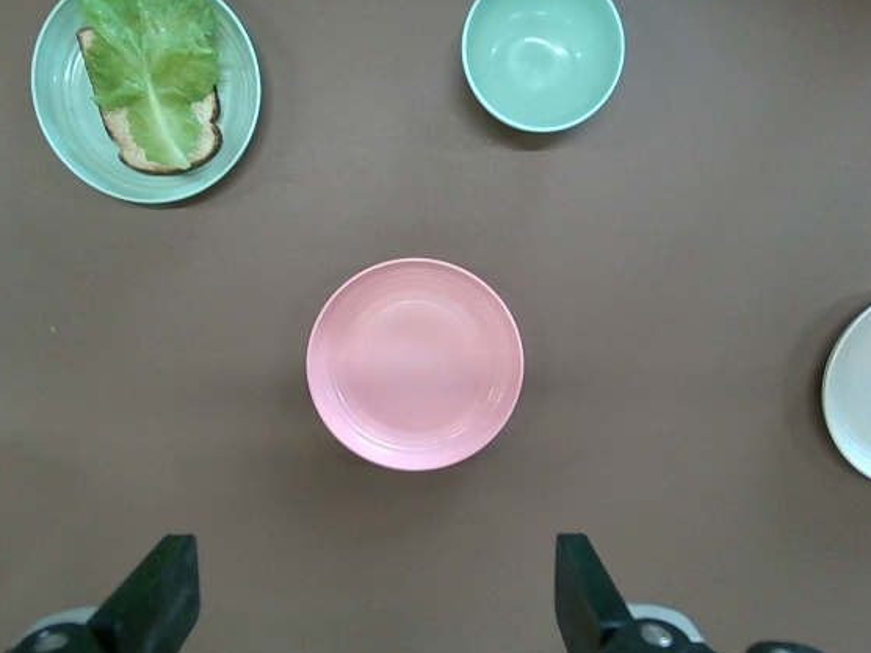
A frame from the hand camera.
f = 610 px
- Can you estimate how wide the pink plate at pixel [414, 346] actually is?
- Probably around 7.8 in.
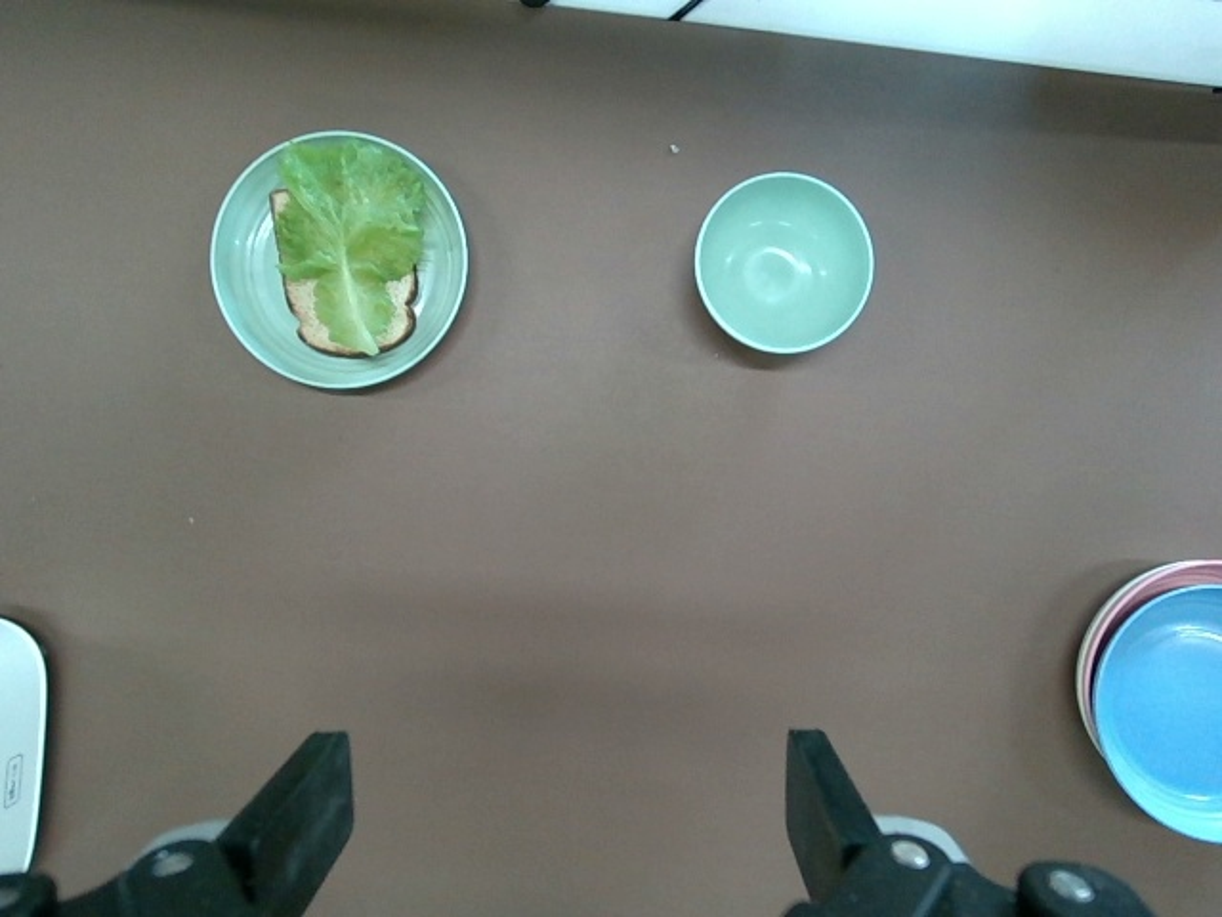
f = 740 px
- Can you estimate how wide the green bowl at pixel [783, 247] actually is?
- Probably around 5.3 in.
